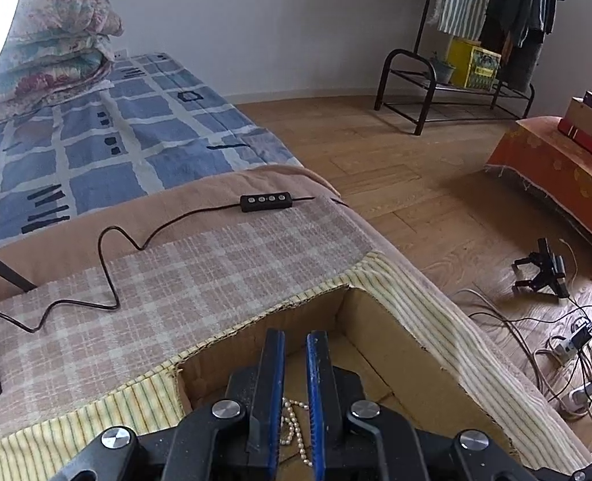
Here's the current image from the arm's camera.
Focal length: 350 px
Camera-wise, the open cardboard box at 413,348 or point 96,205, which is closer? open cardboard box at 413,348
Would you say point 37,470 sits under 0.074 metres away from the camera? nope
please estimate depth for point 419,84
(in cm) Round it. 152
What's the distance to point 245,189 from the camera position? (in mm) 493
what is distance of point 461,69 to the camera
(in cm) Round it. 166
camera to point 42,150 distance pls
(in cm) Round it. 56
